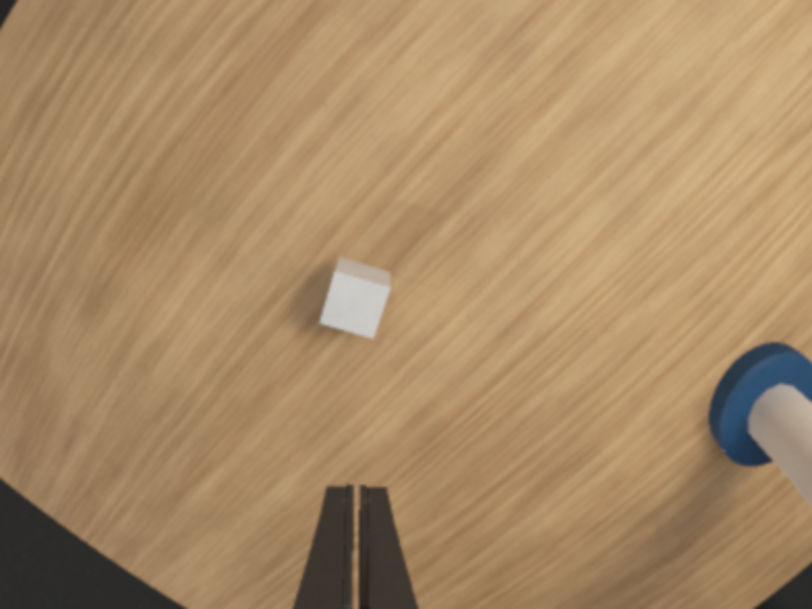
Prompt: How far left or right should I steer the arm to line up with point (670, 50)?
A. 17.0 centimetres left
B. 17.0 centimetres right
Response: B.

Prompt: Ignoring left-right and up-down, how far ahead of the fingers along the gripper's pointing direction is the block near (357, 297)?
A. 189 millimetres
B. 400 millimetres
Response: A.

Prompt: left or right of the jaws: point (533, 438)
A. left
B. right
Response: B.

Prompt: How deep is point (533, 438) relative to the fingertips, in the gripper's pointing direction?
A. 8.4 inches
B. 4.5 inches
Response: A.

